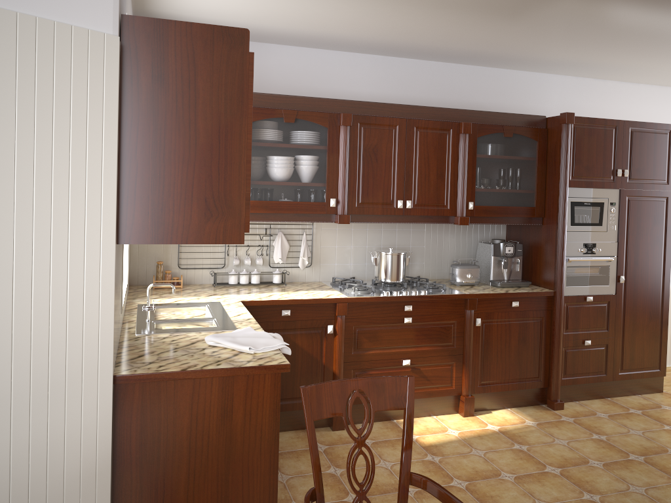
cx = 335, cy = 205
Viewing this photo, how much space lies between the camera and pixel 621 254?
420 cm

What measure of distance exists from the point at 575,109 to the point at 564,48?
105 centimetres

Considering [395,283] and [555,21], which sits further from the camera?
[395,283]

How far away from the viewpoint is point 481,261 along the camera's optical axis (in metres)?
4.25

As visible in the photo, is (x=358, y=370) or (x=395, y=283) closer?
(x=358, y=370)

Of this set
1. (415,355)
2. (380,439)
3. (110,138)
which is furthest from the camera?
(415,355)

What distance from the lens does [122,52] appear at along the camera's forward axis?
6.42 ft

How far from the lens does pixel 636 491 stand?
9.50ft

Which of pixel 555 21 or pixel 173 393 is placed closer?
pixel 173 393

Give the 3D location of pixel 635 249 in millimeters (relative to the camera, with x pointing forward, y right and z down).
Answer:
(4234, 2196, 327)

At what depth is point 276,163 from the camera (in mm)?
3512

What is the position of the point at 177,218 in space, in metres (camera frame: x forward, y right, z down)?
(2.03, -0.55, 0.05)

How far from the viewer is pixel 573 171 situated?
405cm

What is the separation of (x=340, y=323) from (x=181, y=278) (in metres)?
1.06

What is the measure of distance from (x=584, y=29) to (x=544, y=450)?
8.04ft

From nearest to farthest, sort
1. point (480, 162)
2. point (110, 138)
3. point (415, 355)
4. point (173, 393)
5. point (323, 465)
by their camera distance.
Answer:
point (110, 138) → point (173, 393) → point (323, 465) → point (415, 355) → point (480, 162)

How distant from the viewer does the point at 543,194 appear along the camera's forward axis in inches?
162

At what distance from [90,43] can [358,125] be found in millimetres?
2063

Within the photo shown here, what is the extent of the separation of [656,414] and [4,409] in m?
3.97

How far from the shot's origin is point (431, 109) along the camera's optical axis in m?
3.83

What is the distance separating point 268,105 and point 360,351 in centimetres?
161

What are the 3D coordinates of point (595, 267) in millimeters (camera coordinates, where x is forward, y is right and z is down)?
(4138, 1861, 446)

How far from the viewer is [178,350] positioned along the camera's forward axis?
2.29m
